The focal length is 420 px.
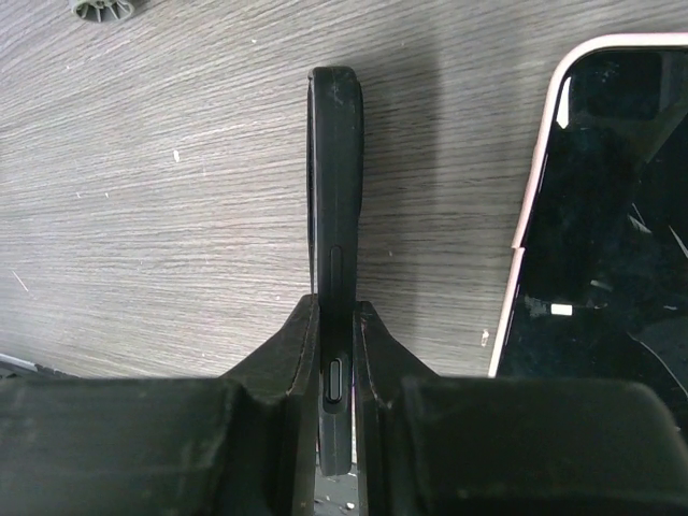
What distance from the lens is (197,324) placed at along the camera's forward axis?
0.278m

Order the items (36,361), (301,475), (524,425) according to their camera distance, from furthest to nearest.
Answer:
(36,361), (301,475), (524,425)

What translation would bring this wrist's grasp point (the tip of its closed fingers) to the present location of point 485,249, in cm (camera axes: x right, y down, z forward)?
(5.8, -2.1, 1.7)

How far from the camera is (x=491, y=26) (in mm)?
138

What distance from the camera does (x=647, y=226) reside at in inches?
5.14

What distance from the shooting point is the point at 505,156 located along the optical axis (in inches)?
5.93

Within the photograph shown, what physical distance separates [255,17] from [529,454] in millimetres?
196

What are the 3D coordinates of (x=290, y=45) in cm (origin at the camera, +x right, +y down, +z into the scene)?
(-2.3, -8.9, 17.6)

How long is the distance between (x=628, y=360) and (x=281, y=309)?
6.35 inches

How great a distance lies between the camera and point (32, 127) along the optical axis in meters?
0.291

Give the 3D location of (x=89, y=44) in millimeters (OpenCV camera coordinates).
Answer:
(-144, -120, 234)

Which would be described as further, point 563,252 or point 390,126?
point 390,126

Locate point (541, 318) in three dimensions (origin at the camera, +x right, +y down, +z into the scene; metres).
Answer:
(0.072, 0.022, 0.154)

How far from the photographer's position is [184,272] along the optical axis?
26.5cm

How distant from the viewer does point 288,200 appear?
20.5cm

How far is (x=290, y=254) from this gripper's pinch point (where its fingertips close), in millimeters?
74

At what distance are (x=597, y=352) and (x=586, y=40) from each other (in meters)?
0.103

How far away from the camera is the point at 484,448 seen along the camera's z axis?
30 millimetres

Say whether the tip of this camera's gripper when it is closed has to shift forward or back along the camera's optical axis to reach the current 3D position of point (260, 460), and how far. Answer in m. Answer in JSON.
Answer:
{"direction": "back", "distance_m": 0.095}

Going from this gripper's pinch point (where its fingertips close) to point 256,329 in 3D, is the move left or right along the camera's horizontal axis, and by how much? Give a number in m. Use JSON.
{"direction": "left", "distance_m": 0.050}

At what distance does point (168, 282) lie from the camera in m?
0.277

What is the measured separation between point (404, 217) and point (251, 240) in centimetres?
9.0

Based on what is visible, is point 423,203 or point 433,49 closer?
point 433,49

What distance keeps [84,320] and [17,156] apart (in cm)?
13.9

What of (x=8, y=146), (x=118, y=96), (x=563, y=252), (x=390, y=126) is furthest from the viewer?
(x=8, y=146)

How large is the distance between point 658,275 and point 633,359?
31 mm

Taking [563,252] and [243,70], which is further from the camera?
[243,70]
